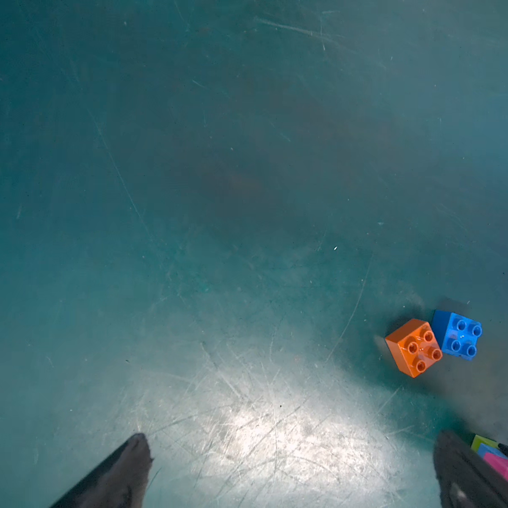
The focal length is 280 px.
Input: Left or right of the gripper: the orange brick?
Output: Right
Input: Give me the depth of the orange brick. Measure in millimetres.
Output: About 221 mm
